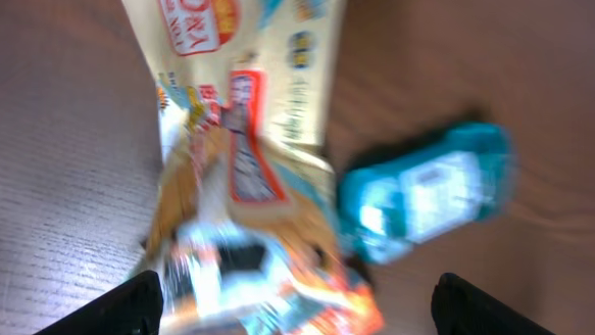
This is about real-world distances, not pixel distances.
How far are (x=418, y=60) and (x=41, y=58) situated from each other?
0.220m

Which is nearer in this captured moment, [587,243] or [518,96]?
[518,96]

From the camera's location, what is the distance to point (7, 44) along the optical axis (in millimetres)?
154

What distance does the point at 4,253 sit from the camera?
0.587ft

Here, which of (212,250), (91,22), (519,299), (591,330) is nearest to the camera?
(212,250)

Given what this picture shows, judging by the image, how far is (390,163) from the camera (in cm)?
22.3

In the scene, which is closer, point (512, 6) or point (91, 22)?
point (91, 22)

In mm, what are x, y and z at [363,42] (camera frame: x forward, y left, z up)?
(212, -42, 79)

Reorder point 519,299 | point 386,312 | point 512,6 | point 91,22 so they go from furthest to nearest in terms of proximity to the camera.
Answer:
point 519,299
point 386,312
point 512,6
point 91,22

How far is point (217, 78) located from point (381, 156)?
4.97 inches

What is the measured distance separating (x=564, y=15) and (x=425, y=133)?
0.482 ft

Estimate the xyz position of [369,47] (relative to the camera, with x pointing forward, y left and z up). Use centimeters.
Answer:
(21.4, -4.6, 7.7)

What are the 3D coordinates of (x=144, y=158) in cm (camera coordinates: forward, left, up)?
(18.9, 8.8, 0.5)

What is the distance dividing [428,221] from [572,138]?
193 mm

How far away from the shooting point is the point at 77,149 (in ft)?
0.578

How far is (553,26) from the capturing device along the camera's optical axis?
0.259 meters

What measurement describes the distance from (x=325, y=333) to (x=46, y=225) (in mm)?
192

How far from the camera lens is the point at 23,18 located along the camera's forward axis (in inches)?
6.04

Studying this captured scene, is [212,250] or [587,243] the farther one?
[587,243]

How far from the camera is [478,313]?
0.072 m

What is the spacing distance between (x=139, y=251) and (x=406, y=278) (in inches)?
8.52

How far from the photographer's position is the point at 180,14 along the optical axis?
0.173 metres

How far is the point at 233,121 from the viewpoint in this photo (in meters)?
0.195
